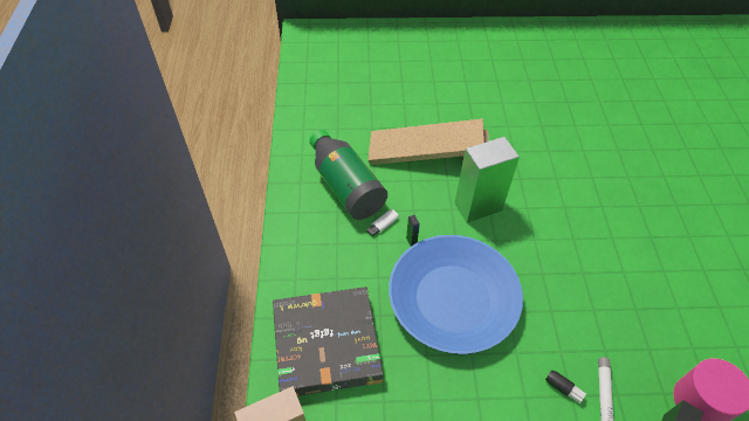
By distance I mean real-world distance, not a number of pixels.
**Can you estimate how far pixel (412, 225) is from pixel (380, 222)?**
6.3 centimetres

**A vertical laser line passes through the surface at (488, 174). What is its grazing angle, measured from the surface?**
0°

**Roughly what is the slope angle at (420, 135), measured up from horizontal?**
14°

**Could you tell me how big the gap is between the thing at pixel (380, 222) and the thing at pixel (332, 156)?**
1.0 centimetres

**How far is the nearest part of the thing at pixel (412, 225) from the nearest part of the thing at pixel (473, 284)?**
0.9 centimetres

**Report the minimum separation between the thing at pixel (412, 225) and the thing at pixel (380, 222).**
2.9 centimetres

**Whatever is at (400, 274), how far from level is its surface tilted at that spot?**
34°

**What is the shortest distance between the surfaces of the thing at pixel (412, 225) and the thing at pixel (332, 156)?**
5.6 centimetres

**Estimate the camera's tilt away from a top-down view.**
36°

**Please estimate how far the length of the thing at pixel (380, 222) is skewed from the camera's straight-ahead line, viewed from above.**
45°

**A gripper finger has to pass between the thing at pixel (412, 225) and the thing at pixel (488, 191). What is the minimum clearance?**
7.8 centimetres

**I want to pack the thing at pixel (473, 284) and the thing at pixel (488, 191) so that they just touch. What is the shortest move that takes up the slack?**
3.9 centimetres

